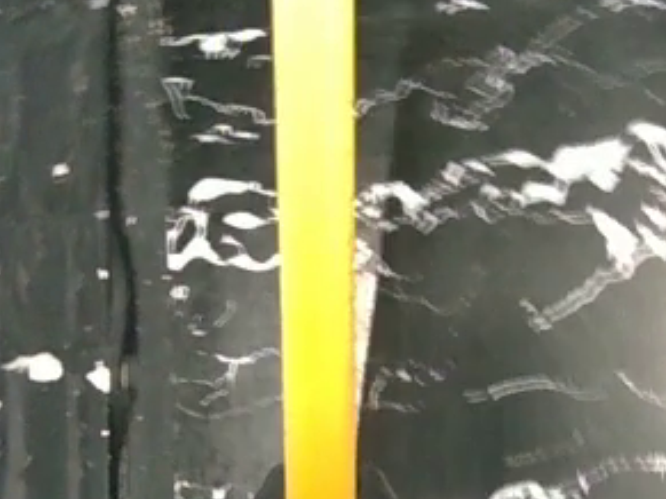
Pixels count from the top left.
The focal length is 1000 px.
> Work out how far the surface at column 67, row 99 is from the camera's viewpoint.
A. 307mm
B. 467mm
B.
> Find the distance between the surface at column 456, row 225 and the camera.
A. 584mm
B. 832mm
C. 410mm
C.
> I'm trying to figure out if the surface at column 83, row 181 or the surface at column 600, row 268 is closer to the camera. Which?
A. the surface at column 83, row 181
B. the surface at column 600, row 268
B.
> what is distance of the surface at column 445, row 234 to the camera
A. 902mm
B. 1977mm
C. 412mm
C.
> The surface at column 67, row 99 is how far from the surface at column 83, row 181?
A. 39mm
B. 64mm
A.
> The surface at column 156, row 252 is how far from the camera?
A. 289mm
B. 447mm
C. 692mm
B.
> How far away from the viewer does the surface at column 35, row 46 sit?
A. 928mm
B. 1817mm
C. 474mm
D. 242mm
C.
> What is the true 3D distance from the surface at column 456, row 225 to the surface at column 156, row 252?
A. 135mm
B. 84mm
A.
